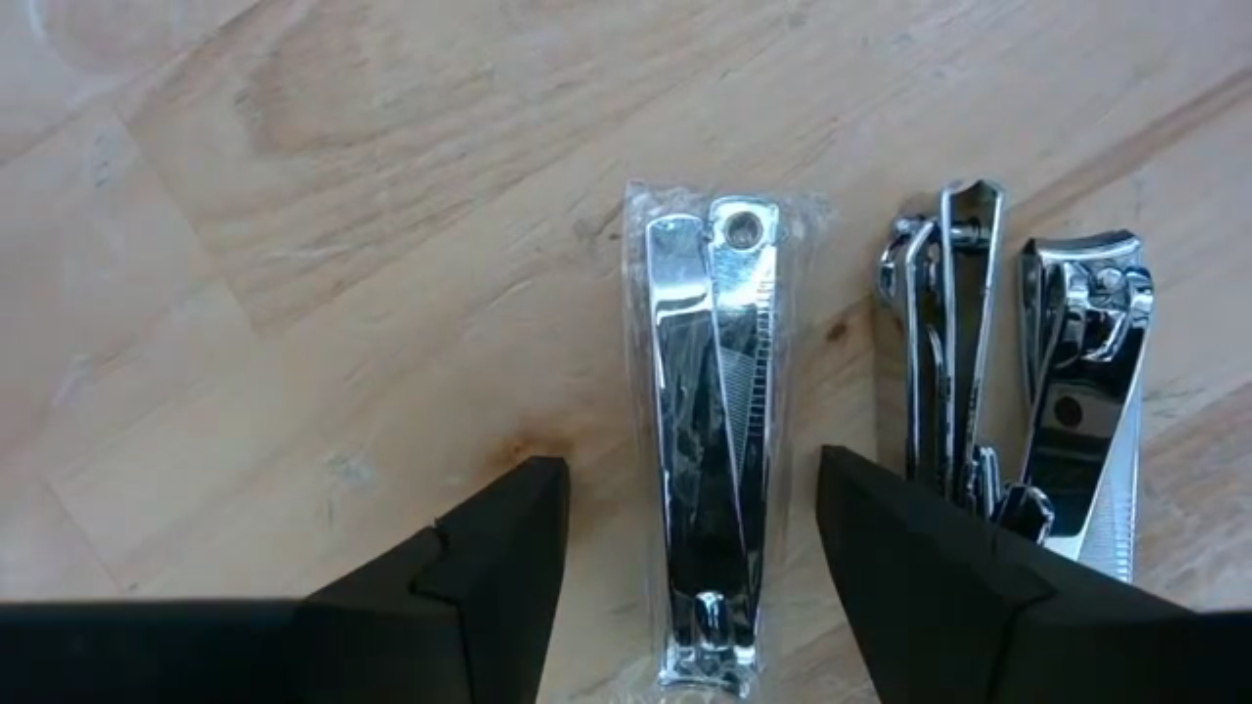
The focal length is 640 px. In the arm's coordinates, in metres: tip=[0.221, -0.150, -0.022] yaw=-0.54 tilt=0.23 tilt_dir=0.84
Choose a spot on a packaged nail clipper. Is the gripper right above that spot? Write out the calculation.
Packaged nail clipper: pixel (707, 440)
Going straight down, the gripper lands at: (689, 469)
Error right in the picture ≈ 0.001 m
Error up in the picture ≈ 0.009 m
Picture right, in the arm's axes = (cos(yaw), sin(yaw)) = (cos(-0.54), sin(-0.54)) = (0.858, -0.514)
Picture up, in the arm's axes = (-sin(yaw), cos(yaw)) = (0.514, 0.858)
Move = error right * picture right + error up * picture up = 0.001 * (0.858, -0.514) + 0.009 * (0.514, 0.858) = (0.005, 0.007) m
New position = tip + move = (0.221, -0.150) + (0.005, 0.007) = (0.226, -0.143) m
Distance to move = sqrt(0.005^2 + 0.007^2) = 0.009 m
Lined up (within 0.02 m)? 0.009 < 0.02, so yes
